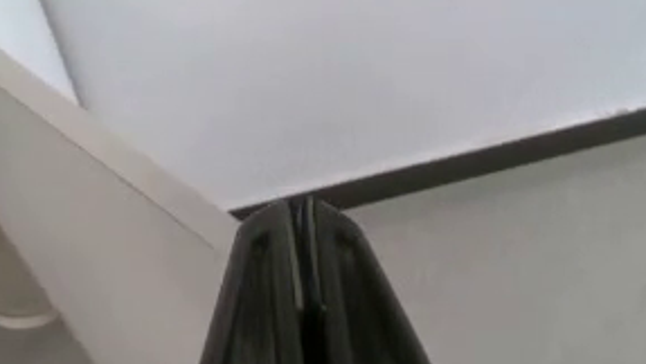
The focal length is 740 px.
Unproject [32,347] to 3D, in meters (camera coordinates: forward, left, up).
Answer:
(0.882, 0.368, -0.207)

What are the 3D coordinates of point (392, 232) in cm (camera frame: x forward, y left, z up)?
(114.9, -10.2, -7.9)

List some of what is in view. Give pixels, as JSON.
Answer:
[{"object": "door", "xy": [48, 198]}]

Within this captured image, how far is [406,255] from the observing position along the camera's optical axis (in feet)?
3.720

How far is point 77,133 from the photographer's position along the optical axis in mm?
216

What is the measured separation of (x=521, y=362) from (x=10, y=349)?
0.704 m

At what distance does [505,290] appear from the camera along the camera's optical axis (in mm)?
1117

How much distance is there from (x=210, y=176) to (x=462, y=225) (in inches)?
16.51

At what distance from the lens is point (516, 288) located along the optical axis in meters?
1.121

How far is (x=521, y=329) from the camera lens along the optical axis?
109.2 centimetres

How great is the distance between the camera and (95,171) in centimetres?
21.9

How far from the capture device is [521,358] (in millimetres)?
1072

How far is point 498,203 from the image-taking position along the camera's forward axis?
1182 mm
